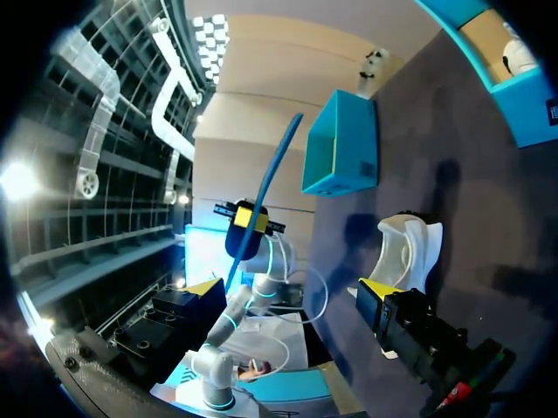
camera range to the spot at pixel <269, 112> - 1.88 m.
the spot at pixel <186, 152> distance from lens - 5.48 m.
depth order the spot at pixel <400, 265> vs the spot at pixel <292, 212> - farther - The spot at pixel <292, 212>.
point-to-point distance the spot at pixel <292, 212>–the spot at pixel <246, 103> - 1.41 m.
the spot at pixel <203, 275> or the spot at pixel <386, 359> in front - The spot at pixel <386, 359>.
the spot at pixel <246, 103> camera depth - 1.87 m.
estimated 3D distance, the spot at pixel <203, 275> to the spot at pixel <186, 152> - 5.11 m.
